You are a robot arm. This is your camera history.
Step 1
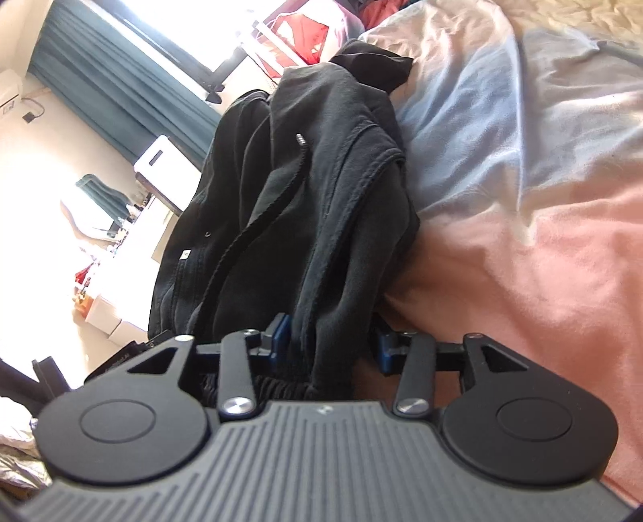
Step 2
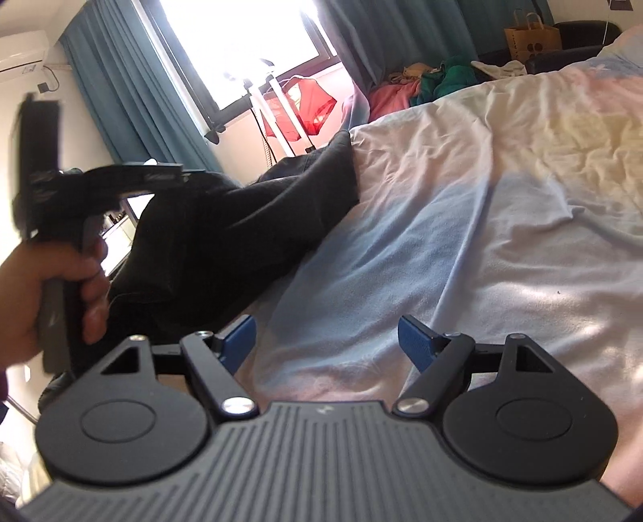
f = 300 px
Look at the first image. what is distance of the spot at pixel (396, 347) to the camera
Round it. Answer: 4 inches
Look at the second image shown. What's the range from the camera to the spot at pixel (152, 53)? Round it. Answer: 55 inches
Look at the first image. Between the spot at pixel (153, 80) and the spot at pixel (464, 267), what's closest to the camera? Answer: The spot at pixel (464, 267)
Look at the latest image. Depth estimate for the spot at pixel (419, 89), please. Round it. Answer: 45 inches
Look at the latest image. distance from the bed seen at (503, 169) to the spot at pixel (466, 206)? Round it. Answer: 4 inches
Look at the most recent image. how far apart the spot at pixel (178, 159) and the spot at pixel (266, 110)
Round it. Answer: 37 inches
